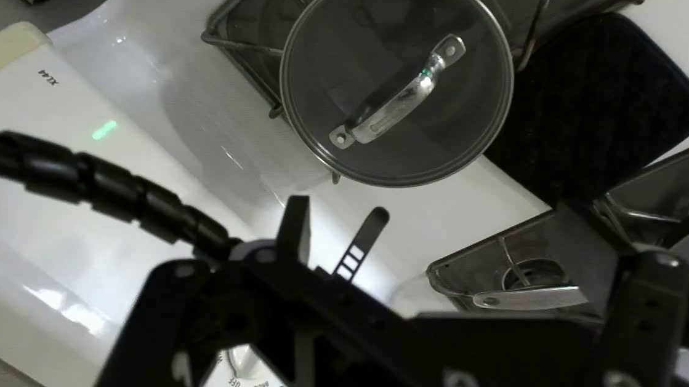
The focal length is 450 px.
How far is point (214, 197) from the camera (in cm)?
45.3
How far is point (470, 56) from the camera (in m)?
0.316
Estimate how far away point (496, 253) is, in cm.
55.8
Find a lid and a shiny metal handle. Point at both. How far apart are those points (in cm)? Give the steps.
Lid: at (360, 58), depth ~ 33.6 cm
Shiny metal handle: at (393, 111), depth ~ 31.5 cm
Offset in the image plane ~ 4.7 cm
Depth offset = 33.6 - 31.5 = 2.1 cm
Total distance = sqrt(offset in the image plane**2 + depth offset**2) = sqrt(4.7**2 + 2.1**2) = 5.1 cm
